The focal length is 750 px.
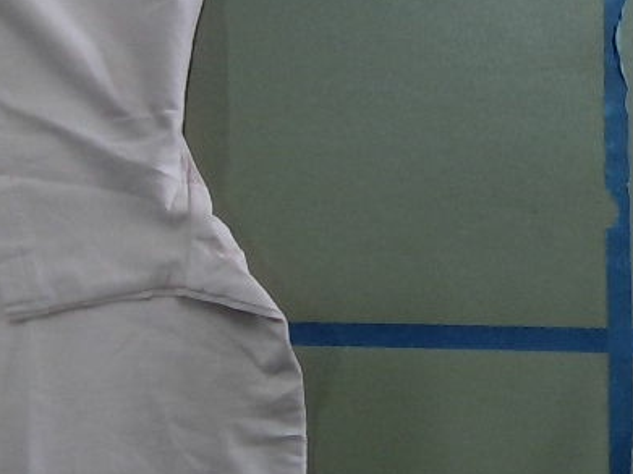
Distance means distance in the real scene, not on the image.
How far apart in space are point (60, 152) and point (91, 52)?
0.05 m

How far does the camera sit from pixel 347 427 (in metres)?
0.31

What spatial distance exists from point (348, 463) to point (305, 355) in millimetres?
47

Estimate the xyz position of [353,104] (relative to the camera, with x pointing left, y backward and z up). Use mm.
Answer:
(-16, -316, 57)

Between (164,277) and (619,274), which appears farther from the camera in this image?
(164,277)

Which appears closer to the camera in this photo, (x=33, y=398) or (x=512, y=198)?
(x=512, y=198)

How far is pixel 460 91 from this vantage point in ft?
1.02

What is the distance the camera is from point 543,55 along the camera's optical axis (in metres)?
0.30

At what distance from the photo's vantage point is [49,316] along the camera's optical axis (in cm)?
32.8

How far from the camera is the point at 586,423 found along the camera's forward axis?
0.968 feet

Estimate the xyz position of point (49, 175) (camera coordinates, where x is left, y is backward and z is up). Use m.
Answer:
(0.115, -0.332, 0.027)

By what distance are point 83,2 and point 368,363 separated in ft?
0.66

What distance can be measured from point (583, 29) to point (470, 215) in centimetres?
9.2

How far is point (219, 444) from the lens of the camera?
31.5cm

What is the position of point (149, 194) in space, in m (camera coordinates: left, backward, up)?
(0.070, -0.320, 0.018)

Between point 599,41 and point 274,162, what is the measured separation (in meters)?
0.15

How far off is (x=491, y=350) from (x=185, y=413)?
0.13 metres

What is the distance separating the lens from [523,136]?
1.000ft

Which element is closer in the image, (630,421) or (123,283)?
(630,421)

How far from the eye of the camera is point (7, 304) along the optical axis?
1.079ft

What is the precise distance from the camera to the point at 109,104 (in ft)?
1.07
